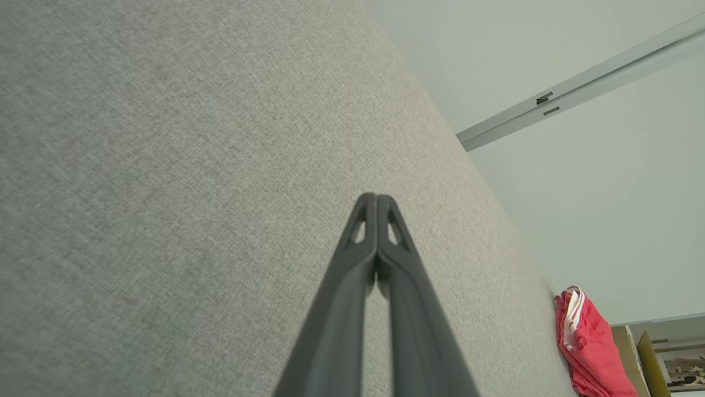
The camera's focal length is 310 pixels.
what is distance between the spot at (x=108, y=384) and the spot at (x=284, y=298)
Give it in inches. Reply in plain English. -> That's roughly 2.9 inches.
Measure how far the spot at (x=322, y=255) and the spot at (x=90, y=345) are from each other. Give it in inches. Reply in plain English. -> 4.2 inches
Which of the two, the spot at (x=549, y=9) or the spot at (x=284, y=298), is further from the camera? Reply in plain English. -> The farther one is the spot at (x=549, y=9).
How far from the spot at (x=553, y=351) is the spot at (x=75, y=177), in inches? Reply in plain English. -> I'd say 21.5 inches.
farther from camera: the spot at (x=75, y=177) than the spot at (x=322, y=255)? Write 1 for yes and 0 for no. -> 0
